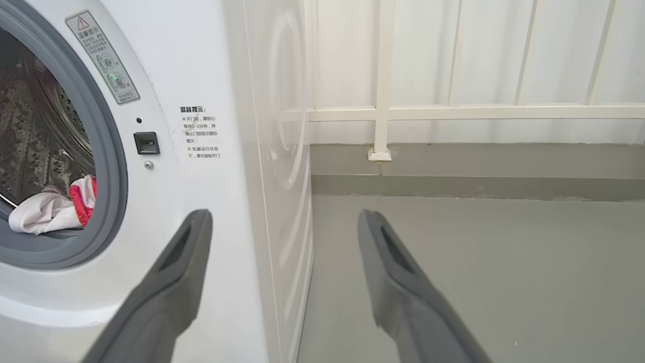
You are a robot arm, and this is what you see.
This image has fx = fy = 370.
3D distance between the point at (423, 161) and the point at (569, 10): 60.3 centimetres.
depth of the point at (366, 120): 131.2 centimetres.
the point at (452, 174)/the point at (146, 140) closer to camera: The point at (146, 140).
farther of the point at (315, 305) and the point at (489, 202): The point at (489, 202).
